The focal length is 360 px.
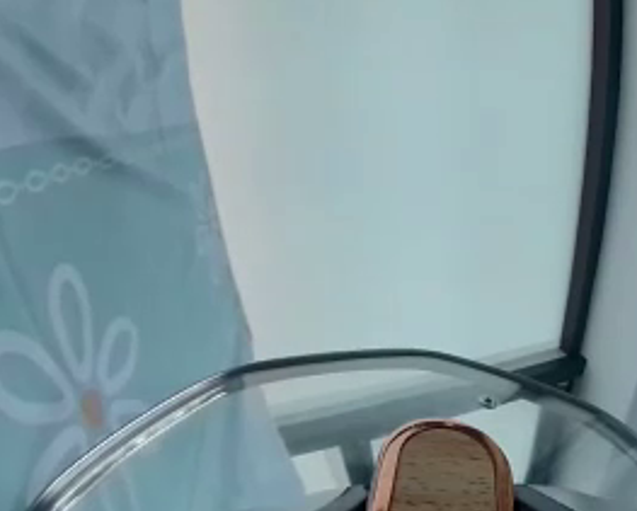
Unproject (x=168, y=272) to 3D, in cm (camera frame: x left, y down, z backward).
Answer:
(14.9, 1.5, -37.3)

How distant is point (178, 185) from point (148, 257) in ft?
0.44

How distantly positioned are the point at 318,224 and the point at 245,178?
207 millimetres

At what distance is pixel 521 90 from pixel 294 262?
0.77m

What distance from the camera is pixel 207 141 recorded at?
34.42 inches

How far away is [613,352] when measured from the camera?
897 mm

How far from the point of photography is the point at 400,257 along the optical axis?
989 millimetres

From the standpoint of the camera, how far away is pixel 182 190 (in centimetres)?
45.7

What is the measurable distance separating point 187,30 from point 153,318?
0.75 metres

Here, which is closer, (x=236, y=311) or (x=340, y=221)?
(x=236, y=311)

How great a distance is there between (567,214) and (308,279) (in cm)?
82.8

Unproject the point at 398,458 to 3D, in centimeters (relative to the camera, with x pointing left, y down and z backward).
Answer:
(-2.0, 5.8, -9.2)

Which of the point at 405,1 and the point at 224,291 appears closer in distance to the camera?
the point at 224,291

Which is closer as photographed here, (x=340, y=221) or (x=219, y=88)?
(x=219, y=88)

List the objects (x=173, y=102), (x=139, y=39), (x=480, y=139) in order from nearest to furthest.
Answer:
(x=139, y=39) → (x=173, y=102) → (x=480, y=139)

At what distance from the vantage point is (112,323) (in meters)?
0.25

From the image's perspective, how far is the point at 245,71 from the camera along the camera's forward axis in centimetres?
83.6

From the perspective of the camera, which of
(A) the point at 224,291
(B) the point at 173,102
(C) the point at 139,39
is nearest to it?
(C) the point at 139,39

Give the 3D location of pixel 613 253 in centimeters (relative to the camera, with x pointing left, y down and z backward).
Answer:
(-90.4, -3.2, -89.2)

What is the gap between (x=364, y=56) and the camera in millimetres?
834

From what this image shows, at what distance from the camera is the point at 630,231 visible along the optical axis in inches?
32.13

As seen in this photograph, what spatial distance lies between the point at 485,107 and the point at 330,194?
470mm

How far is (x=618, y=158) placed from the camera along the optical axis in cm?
84.2
